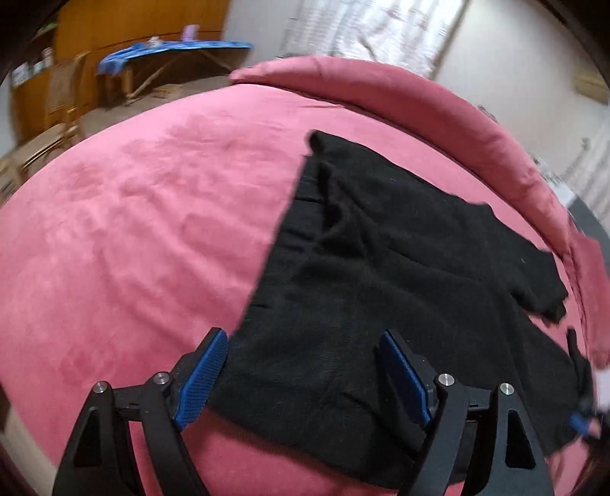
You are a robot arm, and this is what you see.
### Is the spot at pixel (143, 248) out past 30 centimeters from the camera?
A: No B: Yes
A

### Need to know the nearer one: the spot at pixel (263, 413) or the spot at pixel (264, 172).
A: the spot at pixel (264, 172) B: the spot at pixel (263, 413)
B

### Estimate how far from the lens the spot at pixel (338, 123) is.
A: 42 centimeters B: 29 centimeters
A

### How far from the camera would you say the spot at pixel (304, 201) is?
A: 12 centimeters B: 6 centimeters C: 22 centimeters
C

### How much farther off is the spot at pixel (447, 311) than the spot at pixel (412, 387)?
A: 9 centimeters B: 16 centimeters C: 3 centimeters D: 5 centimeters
A

